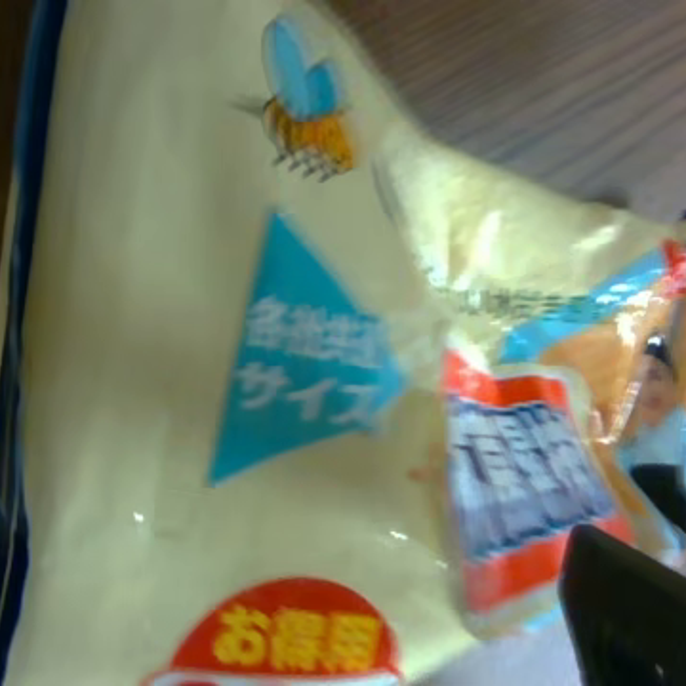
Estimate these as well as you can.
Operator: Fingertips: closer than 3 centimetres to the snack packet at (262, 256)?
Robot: No
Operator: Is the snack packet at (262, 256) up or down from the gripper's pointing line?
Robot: Up
